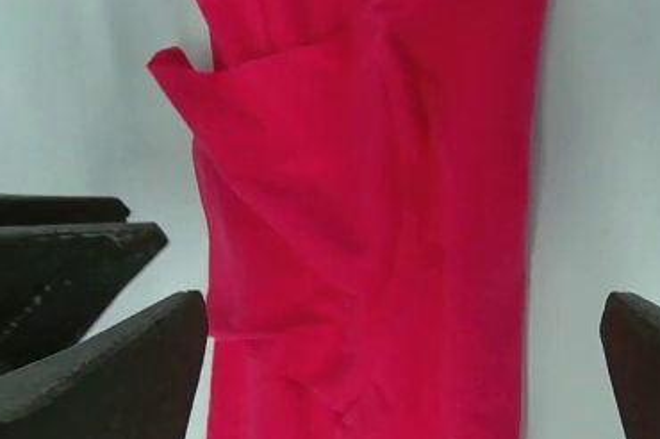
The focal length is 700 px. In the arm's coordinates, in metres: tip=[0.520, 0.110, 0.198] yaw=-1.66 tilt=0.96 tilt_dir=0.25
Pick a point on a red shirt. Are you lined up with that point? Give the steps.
Red shirt: pixel (361, 115)
Spot straight below the gripper: (580, 262)
Gap right in the picture ≈ -0.095 m
Gap up in the picture ≈ 0.068 m
Picture right, in the arm's axes = (cos(yaw), sin(yaw)) = (cos(-1.66), sin(-1.66)) = (-0.089, -0.996)
Picture up, in the arm's axes = (-sin(yaw), cos(yaw)) = (0.996, -0.089)
Move = gap right * picture right + gap up * picture up = -0.095 * (-0.089, -0.996) + 0.068 * (0.996, -0.089) = (0.076, 0.089) m
New position = tip + move = (0.520, 0.110) + (0.076, 0.089) = (0.596, 0.199) m
Length of the move = sqrt(0.076^2 + 0.089^2) = 0.117 m
Lined up (within 0.02 m)? 0.117 >= 0.02, so no
